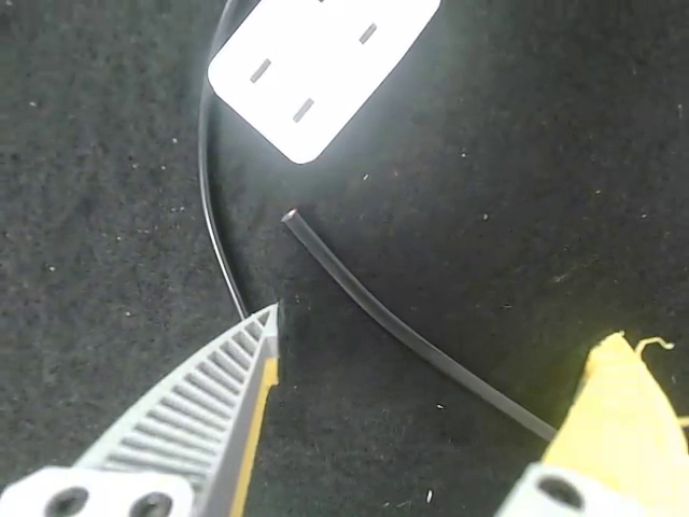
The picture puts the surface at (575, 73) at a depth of 13.1 centimeters.
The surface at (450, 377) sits 14.3 centimeters from the camera.
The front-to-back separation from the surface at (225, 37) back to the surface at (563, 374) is 2.8 centimeters.
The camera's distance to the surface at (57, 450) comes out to 13.6 centimeters.
